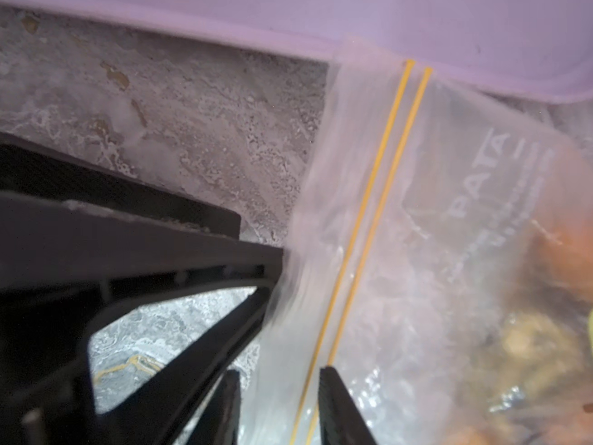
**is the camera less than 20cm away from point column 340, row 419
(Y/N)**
Y

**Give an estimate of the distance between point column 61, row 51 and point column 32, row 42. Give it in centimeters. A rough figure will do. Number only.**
1

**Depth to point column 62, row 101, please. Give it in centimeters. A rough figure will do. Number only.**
11

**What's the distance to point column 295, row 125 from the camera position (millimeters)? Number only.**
125

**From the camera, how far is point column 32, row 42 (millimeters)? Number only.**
105

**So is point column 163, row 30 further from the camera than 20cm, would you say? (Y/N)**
N

